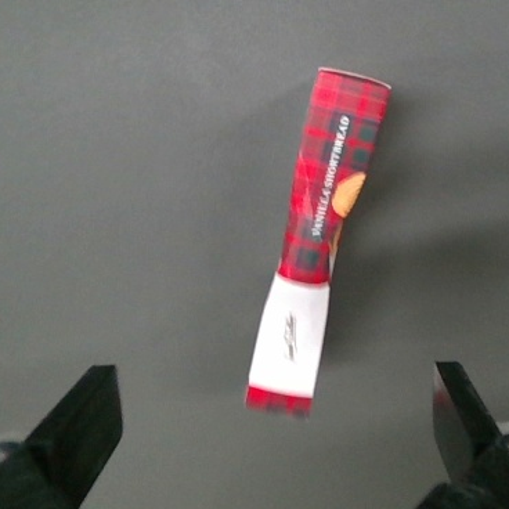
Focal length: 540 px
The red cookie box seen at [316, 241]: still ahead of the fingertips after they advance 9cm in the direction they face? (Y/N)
Y
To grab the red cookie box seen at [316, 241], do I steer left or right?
Right
